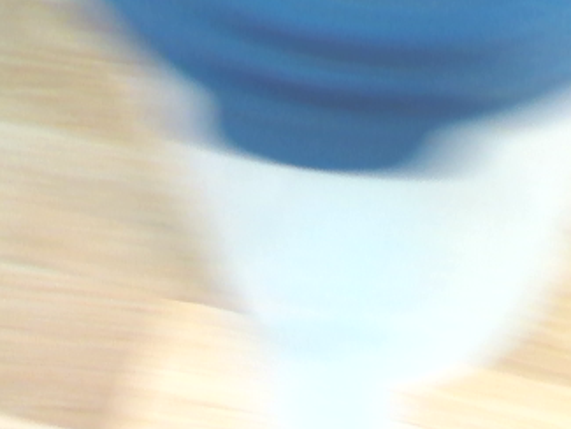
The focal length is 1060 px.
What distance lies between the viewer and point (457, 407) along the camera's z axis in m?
0.347

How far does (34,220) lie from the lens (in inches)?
15.30

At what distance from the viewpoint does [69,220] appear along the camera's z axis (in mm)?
387

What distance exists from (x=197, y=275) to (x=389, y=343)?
71 mm

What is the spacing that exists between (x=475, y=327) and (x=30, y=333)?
5.94 inches

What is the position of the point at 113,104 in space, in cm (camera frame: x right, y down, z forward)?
(-6.3, -4.0, 40.4)

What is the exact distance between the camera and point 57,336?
370 millimetres

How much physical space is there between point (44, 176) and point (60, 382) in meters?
0.077

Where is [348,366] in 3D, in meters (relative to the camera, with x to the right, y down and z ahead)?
(0.021, 0.051, 0.356)

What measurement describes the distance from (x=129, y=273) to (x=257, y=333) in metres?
0.050

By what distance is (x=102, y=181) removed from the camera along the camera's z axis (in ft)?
1.288

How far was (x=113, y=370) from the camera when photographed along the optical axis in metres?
0.364

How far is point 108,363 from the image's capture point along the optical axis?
365 millimetres

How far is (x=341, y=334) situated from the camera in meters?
0.359

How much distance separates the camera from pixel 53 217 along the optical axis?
0.389 metres

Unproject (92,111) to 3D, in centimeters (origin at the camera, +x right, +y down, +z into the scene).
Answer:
(-7.0, -3.7, 40.4)

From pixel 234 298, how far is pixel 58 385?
0.065 meters

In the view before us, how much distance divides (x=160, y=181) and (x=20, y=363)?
79mm
